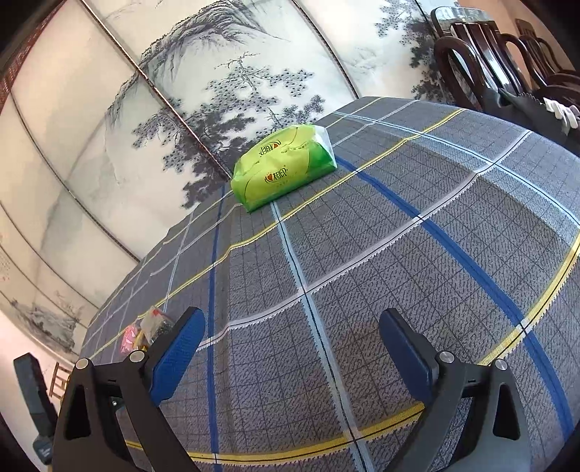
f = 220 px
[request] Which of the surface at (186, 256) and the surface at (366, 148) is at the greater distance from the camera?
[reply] The surface at (186, 256).
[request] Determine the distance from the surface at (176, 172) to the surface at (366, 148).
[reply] 55.7 cm.
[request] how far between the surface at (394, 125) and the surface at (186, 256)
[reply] 38.7 cm.
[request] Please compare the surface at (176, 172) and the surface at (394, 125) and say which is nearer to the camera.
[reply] The surface at (394, 125).
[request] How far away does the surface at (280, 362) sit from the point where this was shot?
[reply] 13.5 cm.
